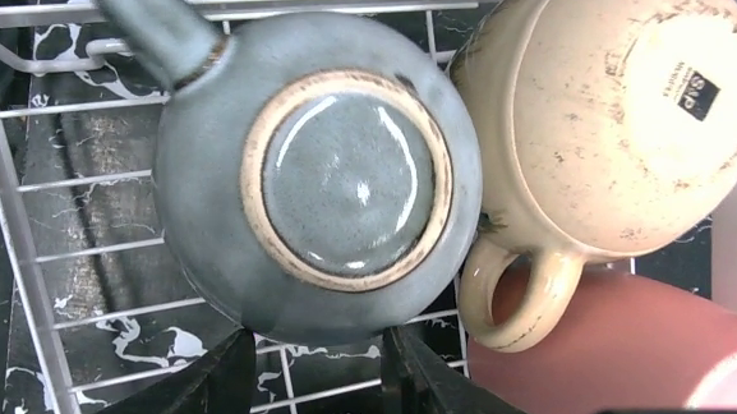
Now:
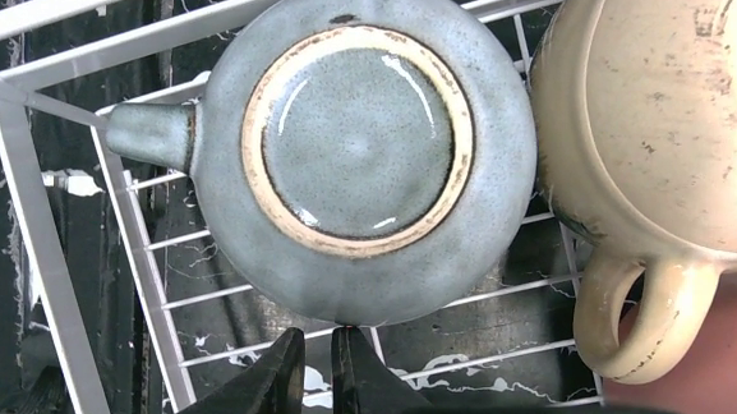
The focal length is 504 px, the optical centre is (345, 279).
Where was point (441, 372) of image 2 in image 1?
hidden
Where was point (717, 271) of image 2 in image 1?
[583, 262]
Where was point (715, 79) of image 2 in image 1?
[615, 111]
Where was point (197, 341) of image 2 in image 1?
[57, 302]
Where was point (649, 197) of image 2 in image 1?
[551, 198]
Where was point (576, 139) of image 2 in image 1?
[499, 141]
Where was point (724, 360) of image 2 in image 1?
[577, 333]
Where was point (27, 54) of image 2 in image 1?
out of view
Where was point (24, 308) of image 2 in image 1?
out of view
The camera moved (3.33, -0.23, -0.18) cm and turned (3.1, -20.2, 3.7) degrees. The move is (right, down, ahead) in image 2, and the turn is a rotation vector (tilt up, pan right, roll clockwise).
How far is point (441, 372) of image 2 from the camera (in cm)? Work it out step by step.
Same point in image 1: hidden, so can't triangulate
Depth by eye ≈ 25.2 cm
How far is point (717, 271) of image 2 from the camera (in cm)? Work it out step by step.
Same point in image 1: (583, 262)
Lens distortion: small
With the camera's turn undone = (583, 262) rotated by (-3.1, 20.2, -3.7) degrees = (855, 262)
Shift in x = 855 - 717 = 138 px
Pixels from centre = 855 - 345 = 510 px
Depth = (focal length · move right - pixels from centre · move ahead) / shift = (504 · 3.33 - 510 · (-0.18)) / 138 = (1678.32 - (-91.8)) / 138 = 1770.12 / 138 = 12.8 cm
